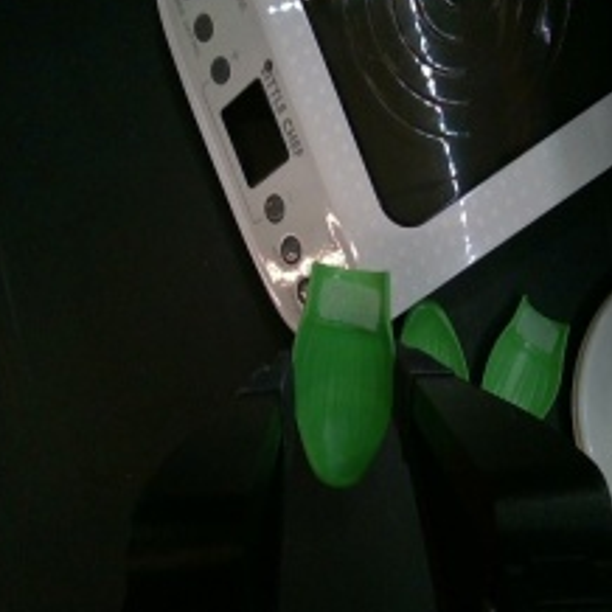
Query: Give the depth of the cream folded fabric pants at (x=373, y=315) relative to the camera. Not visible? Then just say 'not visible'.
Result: not visible
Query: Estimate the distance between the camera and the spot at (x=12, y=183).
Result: That's 8.2 inches.
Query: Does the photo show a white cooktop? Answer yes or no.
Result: yes
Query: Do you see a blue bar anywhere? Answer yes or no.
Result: no
